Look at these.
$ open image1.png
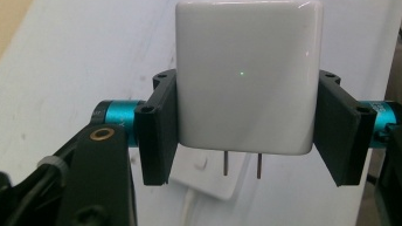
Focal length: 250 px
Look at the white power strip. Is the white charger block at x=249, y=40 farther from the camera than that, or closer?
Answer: closer
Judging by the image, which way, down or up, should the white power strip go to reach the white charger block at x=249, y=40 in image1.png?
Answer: up
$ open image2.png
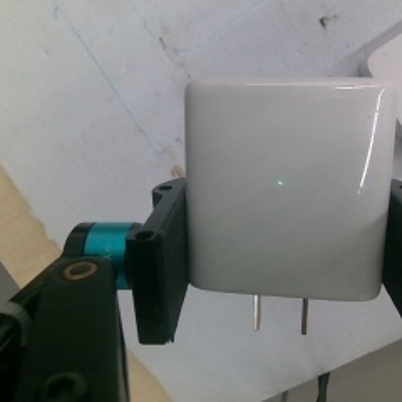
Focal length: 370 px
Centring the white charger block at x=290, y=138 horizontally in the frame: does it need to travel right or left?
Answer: left
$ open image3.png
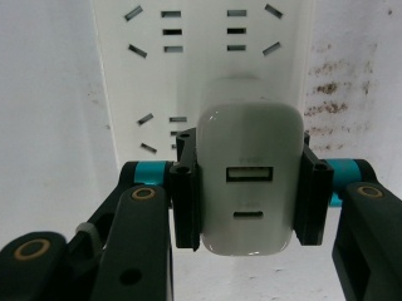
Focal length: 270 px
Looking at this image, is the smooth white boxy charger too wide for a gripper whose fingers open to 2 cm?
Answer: yes
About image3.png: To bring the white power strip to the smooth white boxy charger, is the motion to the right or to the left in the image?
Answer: right
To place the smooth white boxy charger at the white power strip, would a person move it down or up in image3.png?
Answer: up
